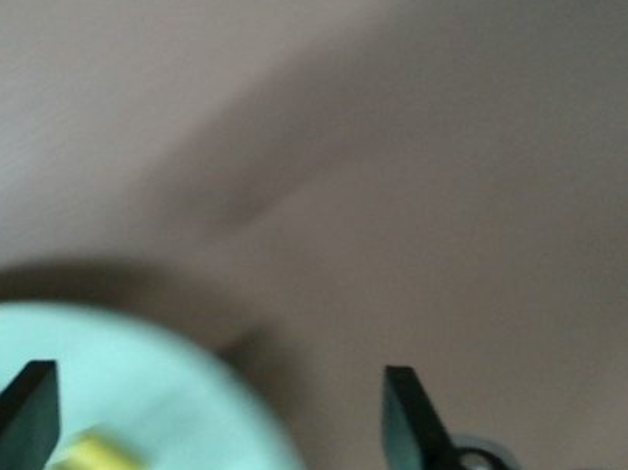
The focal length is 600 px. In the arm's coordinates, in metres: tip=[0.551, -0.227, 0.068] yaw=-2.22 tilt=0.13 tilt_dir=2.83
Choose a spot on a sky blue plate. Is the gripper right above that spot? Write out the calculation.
Sky blue plate: at (225, 469)
Where the gripper would land: (224, 294)
Offset right in the picture ≈ -0.003 m
Offset up in the picture ≈ -0.074 m
Picture right, in the arm's axes = (cos(yaw), sin(yaw)) = (cos(-2.22), sin(-2.22)) = (-0.605, -0.797)
Picture up, in the arm's axes = (-sin(yaw), cos(yaw)) = (0.797, -0.605)
Move = offset right × picture right + offset up × picture up = -0.003 × (-0.605, -0.797) + (-0.074) × (0.797, -0.605) = (-0.057, 0.047) m
Goal = tip + move = (0.551, -0.227) + (-0.057, 0.047) = (0.494, -0.180) m
Distance to move = √((-0.057)² + 0.047²) = 0.074 m
Lined up (within 0.02 m)? 0.074 ≥ 0.02, so no
